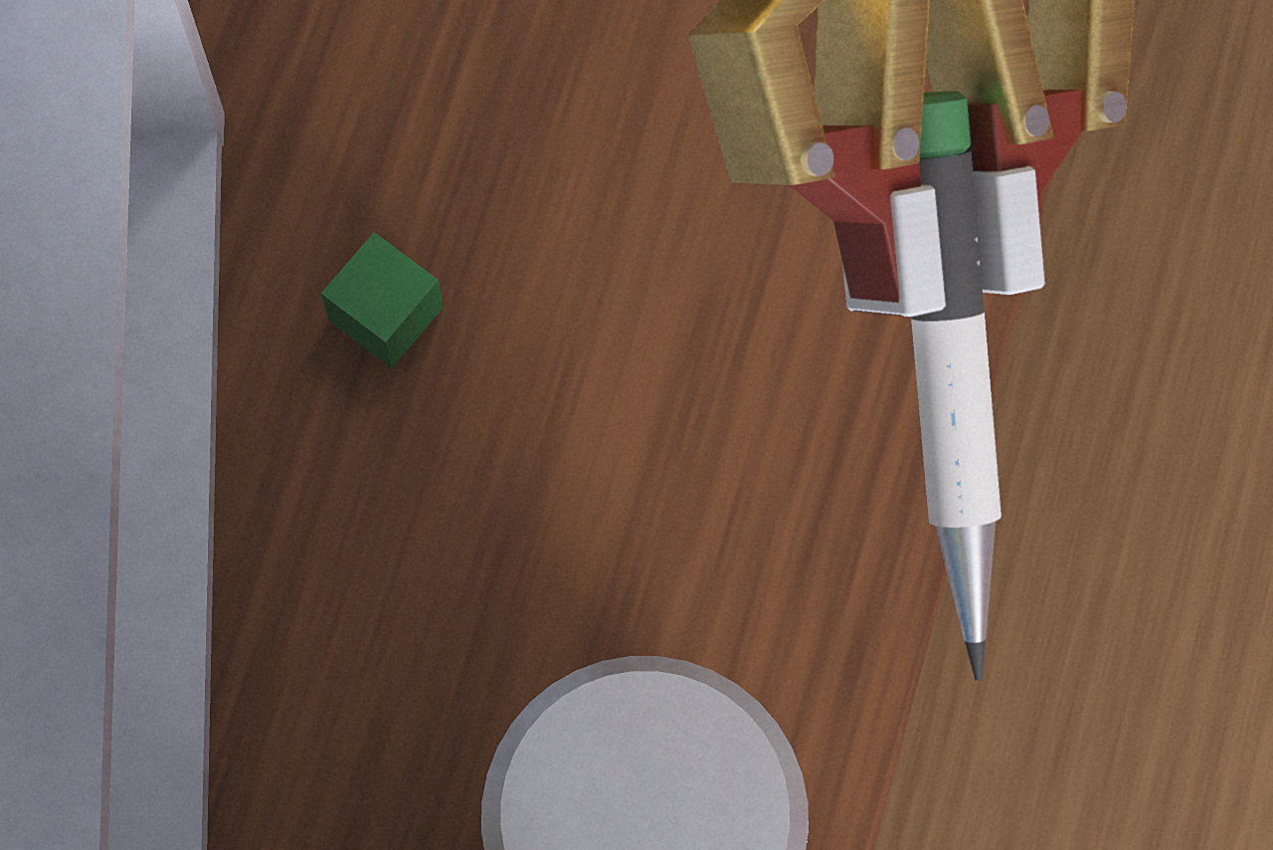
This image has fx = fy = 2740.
**Question:** Work out how far the cube located at 382,300 is from the camera's viewpoint. Reply in plain English.
**Answer:** I'd say 27.0 inches.

**Question:** I want to know how far the surface at 80,400 is from the camera. Reply in plain English.
**Answer:** About 21.5 inches from the camera.

**Question:** For the log: distance between the cube located at 382,300 and the pen located at 957,377? Reply in plain English.
**Answer:** About 12.1 inches.

**Question:** camera to the surface at 133,290 longer than camera to the pen located at 957,377?
**Answer:** yep

**Question:** Looking at this photo, what's the depth of the surface at 725,660? Reply in plain English.
**Answer:** Estimated at 26.8 inches.

**Question:** Report the point-to-point distance between the surface at 80,400 and the surface at 512,788. Reply in plain English.
**Answer:** The distance is about 4.6 inches.

**Question:** Depth reading at the surface at 512,788? Reply in plain English.
**Answer:** It's 21.6 inches away.

**Question:** Depth estimate for the surface at 178,688, please. Reply in plain English.
**Answer:** It's roughly 26.3 inches from the lens.

